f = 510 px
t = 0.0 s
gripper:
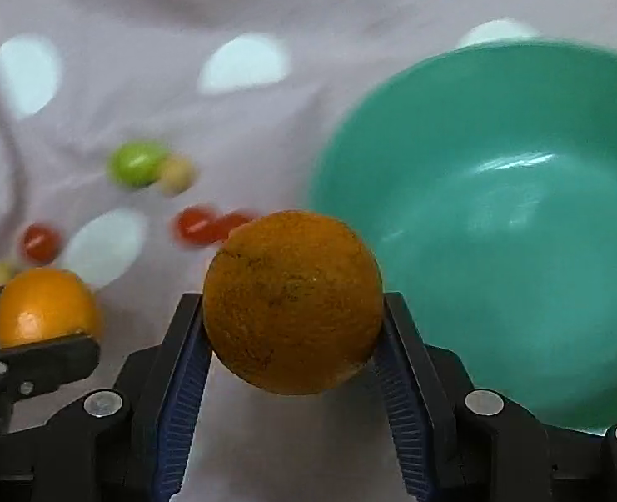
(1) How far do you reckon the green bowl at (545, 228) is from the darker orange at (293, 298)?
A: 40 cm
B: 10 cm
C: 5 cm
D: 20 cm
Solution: D
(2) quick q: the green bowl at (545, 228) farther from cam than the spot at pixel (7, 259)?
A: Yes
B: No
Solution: B
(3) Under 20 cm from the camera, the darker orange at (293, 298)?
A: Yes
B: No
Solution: A
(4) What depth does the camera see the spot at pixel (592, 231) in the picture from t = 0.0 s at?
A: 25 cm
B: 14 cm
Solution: A
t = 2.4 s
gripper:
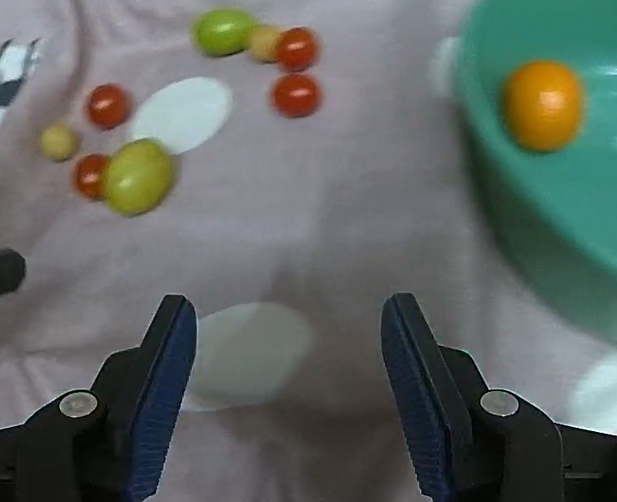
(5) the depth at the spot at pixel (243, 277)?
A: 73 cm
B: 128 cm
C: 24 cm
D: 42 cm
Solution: C
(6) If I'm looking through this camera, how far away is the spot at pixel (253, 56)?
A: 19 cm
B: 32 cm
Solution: B
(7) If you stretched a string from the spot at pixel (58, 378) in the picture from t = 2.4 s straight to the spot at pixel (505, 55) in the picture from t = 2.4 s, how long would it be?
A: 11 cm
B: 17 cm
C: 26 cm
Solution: C
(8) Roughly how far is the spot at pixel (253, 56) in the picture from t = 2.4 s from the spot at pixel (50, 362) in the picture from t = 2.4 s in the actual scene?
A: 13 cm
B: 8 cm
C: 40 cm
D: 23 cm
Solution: D
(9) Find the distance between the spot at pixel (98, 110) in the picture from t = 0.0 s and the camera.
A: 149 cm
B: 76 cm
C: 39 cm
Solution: C
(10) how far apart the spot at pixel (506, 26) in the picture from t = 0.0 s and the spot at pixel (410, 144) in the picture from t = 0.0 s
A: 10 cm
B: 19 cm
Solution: B
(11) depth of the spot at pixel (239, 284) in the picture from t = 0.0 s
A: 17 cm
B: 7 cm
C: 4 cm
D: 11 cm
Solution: D
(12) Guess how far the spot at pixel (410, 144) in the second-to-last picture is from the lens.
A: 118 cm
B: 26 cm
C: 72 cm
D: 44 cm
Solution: B
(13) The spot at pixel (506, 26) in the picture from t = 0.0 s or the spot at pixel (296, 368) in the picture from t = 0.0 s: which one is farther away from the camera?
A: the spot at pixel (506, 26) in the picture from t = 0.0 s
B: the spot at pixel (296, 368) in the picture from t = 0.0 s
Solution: A
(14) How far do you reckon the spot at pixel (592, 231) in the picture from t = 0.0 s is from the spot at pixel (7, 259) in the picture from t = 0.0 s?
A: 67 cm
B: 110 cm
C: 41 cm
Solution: C
